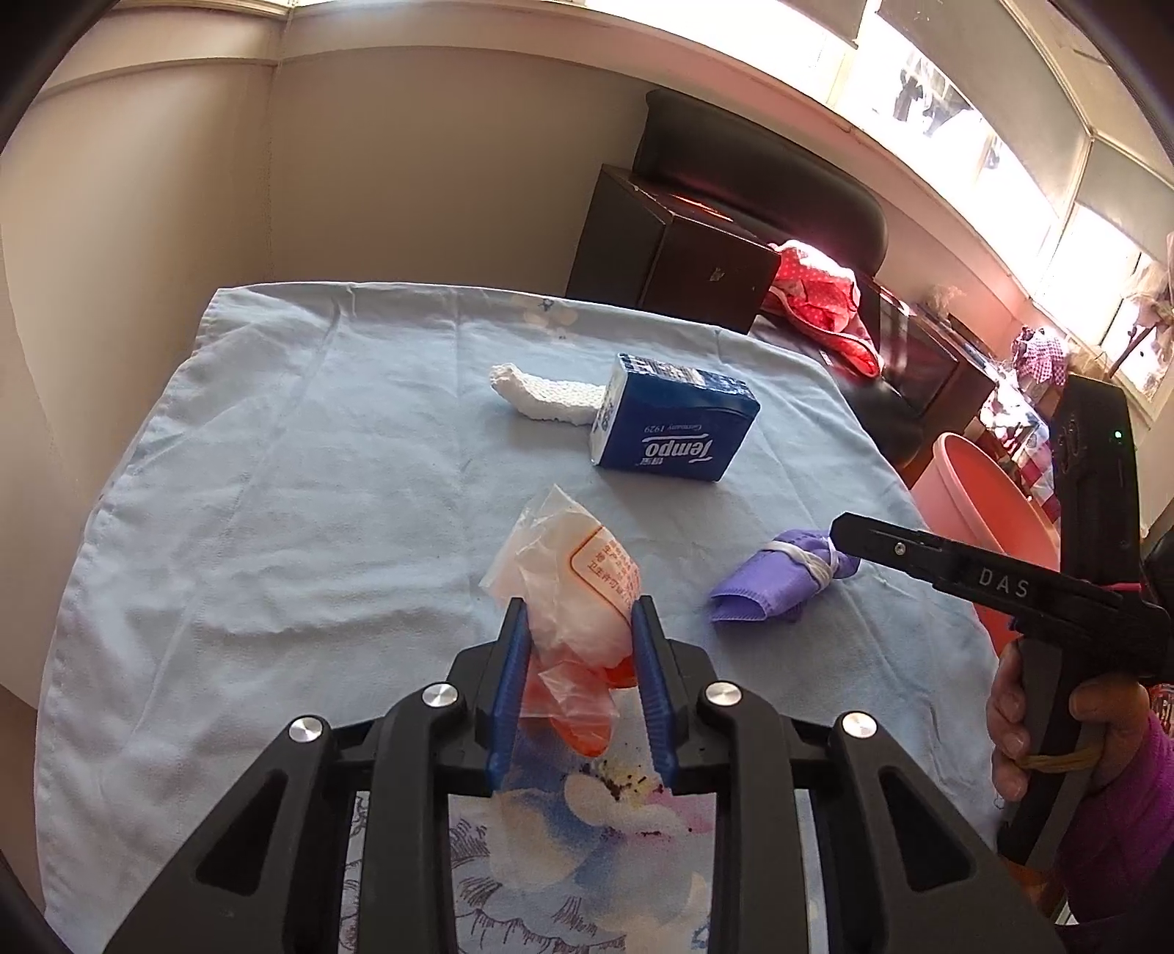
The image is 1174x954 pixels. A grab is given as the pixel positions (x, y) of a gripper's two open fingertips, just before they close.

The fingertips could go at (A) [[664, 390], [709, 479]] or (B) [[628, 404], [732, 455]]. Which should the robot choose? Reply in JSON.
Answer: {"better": "A", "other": "too_narrow"}

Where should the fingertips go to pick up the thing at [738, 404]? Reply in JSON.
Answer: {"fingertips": [[587, 411], [746, 448]]}

